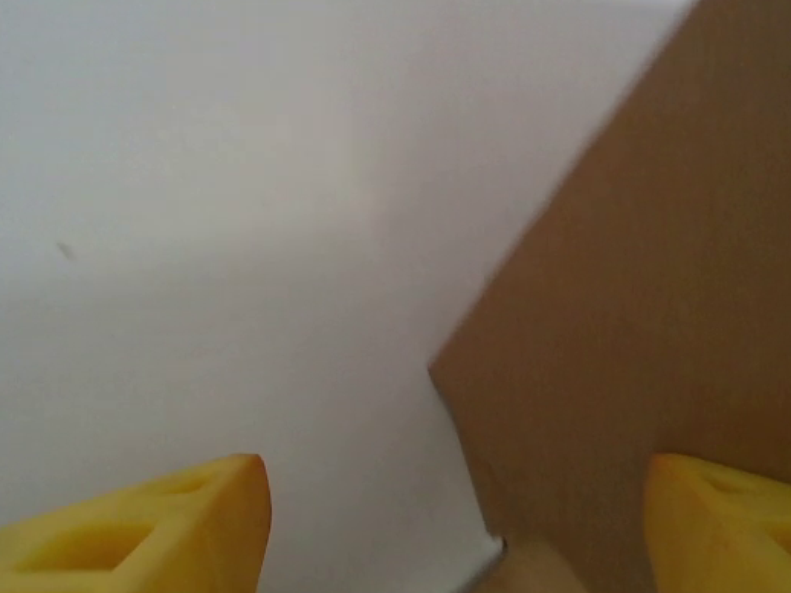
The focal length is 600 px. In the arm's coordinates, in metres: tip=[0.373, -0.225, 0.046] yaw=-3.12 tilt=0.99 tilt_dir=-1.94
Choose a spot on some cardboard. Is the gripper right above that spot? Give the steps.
Cardboard: at (726, 291)
Going straight down, the gripper lands at: (389, 493)
Gap right in the picture ≈ 0.013 m
Gap up in the picture ≈ 0.021 m
Picture right, in the arm's axes = (cos(yaw), sin(yaw)) = (cos(-3.12), sin(-3.12)) = (-1.000, -0.022)
Picture up, in the arm's axes = (-sin(yaw), cos(yaw)) = (0.022, -1.000)
Move = gap right * picture right + gap up * picture up = 0.013 * (-1.000, -0.022) + 0.021 * (0.022, -1.000) = (-0.013, -0.021) m
Target = tip + move = (0.373, -0.225) + (-0.013, -0.021) = (0.360, -0.246) m
Length of the move = sqrt((-0.013)^2 + (-0.021)^2) = 0.025 m
Lined up (within 0.02 m)? 0.025 >= 0.02, so no
